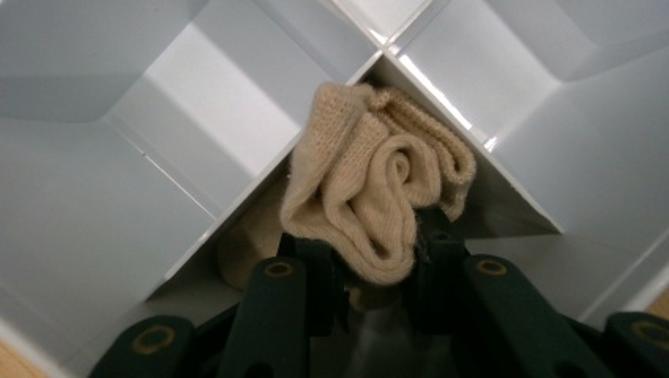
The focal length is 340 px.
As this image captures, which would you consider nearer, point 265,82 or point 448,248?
point 448,248

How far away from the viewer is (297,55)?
124mm

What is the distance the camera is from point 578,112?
0.122 metres

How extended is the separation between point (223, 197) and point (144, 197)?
30mm

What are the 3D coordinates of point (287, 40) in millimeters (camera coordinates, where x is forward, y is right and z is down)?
(124, -17, -54)

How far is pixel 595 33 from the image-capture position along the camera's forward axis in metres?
0.123

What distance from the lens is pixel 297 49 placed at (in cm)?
12.4

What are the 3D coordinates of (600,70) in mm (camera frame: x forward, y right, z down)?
(123, 97, -43)

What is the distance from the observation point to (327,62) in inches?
4.82

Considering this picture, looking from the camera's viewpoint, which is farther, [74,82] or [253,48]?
[253,48]

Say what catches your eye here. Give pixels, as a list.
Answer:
- rolled sock [371, 189]

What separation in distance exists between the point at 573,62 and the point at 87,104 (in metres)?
0.174

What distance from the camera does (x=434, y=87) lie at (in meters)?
0.129

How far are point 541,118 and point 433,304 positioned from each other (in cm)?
9.8

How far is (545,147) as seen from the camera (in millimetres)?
126

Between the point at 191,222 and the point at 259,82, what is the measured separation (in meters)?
0.059

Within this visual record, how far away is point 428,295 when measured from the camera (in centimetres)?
7.0

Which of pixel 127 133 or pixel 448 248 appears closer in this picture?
pixel 448 248
